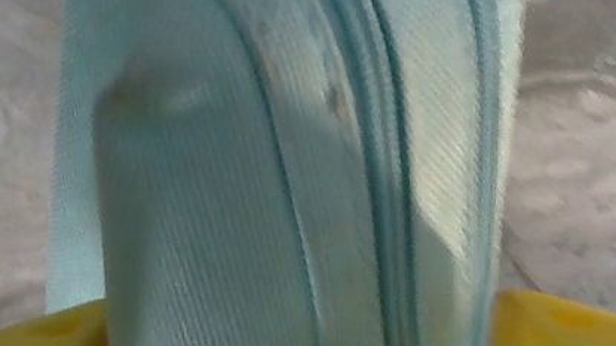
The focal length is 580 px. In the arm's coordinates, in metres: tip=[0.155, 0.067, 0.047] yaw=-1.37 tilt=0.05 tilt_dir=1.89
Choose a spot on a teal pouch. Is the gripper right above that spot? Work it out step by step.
Teal pouch: at (281, 121)
Going straight down, the gripper lands at: (323, 191)
Gap right in the image ≈ -0.002 m
Gap up in the image ≈ 0.044 m
Image right, in the arm's axes = (cos(yaw), sin(yaw)) = (cos(-1.37), sin(-1.37)) = (0.199, -0.980)
Image up, in the arm's axes = (-sin(yaw), cos(yaw)) = (0.980, 0.199)
Move = gap right × image right + gap up × image up = -0.002 × (0.199, -0.980) + 0.044 × (0.980, 0.199) = (0.043, 0.011) m
New position = tip + move = (0.155, 0.067) + (0.043, 0.011) = (0.198, 0.078) m
Distance to move = √(0.043² + 0.011²) = 0.044 m
Lined up (within 0.02 m)? 0.044 ≥ 0.02, so no
